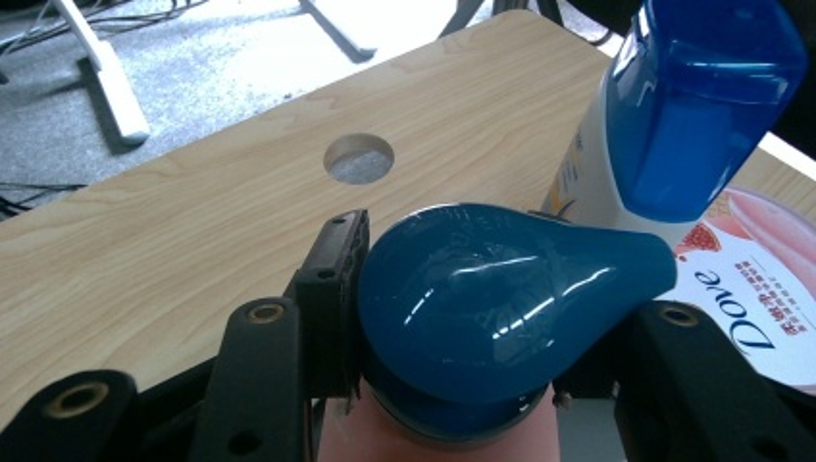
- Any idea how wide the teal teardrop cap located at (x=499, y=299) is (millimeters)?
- 49 millimeters
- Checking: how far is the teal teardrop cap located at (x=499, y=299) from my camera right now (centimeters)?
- 7.1 centimeters
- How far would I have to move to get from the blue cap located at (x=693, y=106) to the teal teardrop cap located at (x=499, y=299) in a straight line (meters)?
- 0.063 meters
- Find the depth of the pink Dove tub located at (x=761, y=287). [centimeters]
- 16.3 centimeters
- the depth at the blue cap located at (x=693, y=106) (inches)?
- 3.5 inches
